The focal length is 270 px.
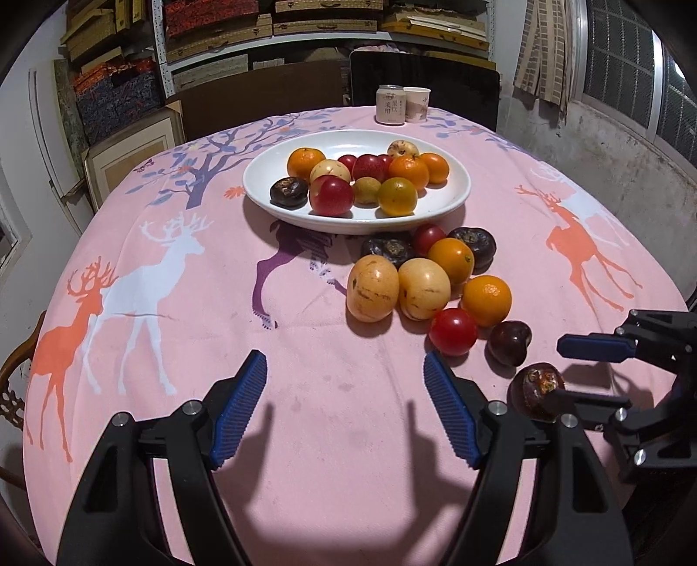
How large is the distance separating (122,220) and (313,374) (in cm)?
37.2

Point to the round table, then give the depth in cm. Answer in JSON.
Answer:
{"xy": [174, 305], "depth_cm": 19.0}

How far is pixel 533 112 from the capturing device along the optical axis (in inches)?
41.77

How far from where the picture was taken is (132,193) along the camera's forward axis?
35.3 cm

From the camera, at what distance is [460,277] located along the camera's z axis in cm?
17.7

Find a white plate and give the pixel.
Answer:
[452, 192]

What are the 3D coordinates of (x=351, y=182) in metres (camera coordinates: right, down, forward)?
(0.008, -0.115, 0.278)

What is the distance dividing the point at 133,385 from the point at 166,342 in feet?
0.145

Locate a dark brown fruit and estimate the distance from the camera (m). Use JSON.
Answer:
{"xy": [536, 391], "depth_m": 0.117}

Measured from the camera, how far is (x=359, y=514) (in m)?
0.099

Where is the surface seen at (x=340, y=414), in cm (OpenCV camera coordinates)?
(-0.2, 7.2, 13.9)

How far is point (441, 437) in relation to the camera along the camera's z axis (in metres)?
0.126

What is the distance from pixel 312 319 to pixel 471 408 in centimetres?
12.8

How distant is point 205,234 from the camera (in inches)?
10.04

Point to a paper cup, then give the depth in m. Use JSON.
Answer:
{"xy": [417, 103], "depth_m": 0.480}

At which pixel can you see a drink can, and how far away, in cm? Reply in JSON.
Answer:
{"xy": [390, 105], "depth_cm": 46.4}

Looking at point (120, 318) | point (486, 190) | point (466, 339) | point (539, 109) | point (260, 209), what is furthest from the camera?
point (539, 109)

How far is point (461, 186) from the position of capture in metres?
0.259

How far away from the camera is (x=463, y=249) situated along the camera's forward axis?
0.580ft

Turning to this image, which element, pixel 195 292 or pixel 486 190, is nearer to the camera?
pixel 195 292

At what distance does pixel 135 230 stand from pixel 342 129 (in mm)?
421

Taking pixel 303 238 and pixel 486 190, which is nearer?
pixel 303 238
